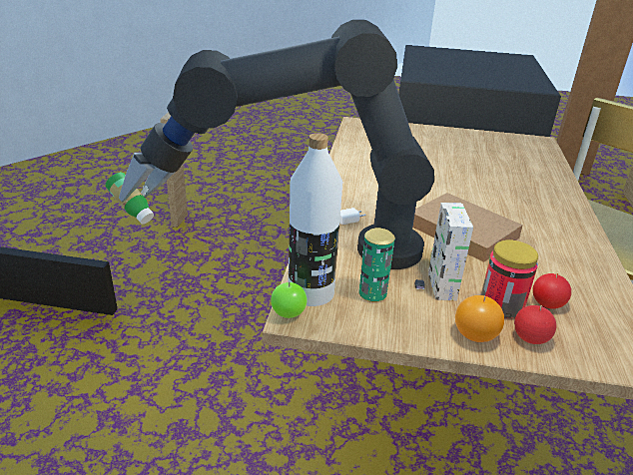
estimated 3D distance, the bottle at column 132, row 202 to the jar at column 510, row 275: 701 mm
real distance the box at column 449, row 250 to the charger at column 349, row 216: 325 mm
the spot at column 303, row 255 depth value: 973 mm
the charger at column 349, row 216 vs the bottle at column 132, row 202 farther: The charger
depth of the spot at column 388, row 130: 1006 mm
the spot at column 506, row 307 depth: 1003 mm
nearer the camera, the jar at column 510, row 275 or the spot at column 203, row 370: The jar at column 510, row 275
